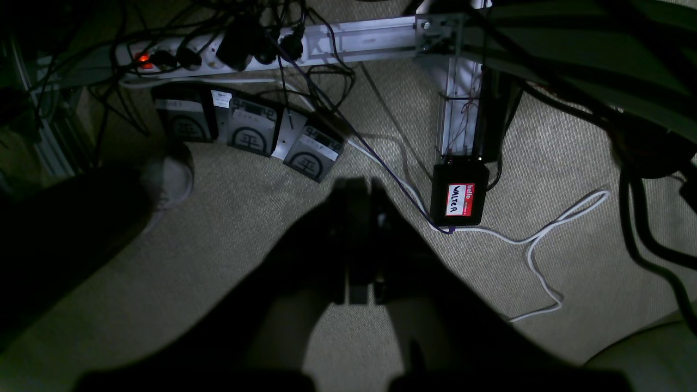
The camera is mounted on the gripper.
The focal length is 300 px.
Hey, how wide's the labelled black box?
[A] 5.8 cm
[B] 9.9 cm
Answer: [B]
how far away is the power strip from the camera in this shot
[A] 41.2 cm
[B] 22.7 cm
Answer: [A]
